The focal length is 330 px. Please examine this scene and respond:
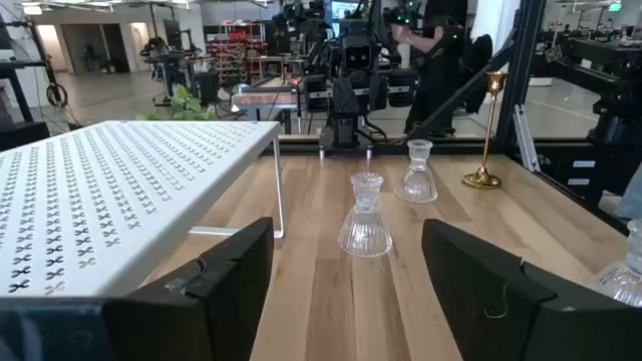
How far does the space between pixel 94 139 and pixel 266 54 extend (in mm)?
3780

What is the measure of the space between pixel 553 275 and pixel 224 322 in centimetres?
6.9

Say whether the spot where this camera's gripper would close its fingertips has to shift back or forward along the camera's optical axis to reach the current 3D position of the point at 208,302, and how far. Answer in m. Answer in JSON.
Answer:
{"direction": "back", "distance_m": 0.052}

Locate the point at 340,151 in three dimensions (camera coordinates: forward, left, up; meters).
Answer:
(0.754, -0.041, 0.076)

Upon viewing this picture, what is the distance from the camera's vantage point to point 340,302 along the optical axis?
32.6 cm

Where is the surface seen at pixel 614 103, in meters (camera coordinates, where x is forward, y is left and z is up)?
(0.721, -0.653, 0.182)

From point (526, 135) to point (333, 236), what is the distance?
20.71 inches

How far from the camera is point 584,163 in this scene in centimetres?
75.2

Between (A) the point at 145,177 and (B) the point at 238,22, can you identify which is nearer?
(A) the point at 145,177

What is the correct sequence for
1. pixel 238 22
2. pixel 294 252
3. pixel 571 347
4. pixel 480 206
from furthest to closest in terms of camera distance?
pixel 238 22 > pixel 480 206 > pixel 294 252 > pixel 571 347

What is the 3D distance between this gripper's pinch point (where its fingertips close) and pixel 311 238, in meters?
0.33

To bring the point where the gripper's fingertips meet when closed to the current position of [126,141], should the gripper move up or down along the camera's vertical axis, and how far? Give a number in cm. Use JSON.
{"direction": "up", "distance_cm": 6.0}

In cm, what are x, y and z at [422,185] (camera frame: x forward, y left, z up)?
(53.8, -16.5, 0.0)

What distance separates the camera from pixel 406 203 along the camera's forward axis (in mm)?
529

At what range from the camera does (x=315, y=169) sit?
0.67 meters

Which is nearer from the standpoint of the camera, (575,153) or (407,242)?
(407,242)

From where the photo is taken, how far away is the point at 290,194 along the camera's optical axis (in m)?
0.57

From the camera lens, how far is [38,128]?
9.181ft

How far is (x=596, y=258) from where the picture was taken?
38.3 centimetres

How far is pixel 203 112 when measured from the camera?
1.777ft

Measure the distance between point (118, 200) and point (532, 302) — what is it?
20.6 cm

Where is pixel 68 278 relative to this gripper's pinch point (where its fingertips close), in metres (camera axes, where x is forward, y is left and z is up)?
(0.018, 0.111, -0.018)

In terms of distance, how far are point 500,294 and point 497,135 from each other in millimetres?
795

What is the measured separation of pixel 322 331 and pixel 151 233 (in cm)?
19.0

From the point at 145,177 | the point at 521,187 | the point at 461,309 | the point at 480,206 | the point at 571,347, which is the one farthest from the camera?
the point at 521,187

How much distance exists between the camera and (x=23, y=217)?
0.17 m

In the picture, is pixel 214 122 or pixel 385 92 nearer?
pixel 214 122
